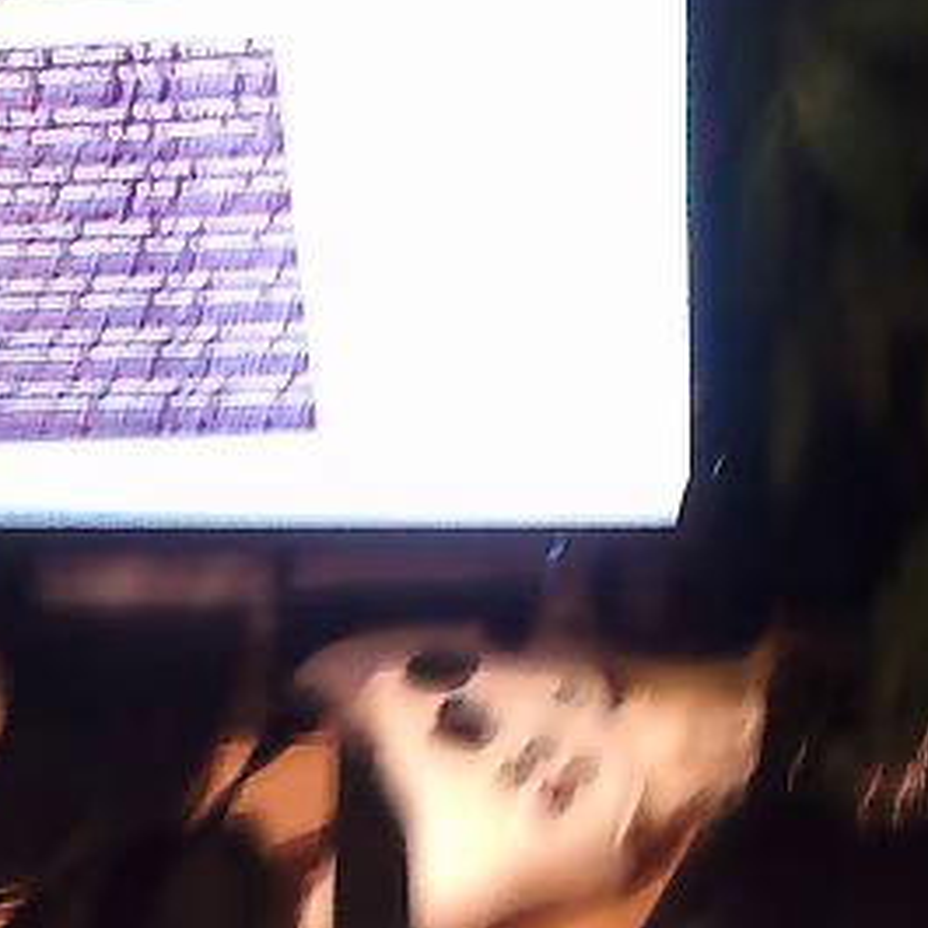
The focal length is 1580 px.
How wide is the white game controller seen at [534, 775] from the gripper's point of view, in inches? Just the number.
2.9

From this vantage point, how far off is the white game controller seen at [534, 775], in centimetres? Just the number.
45.3

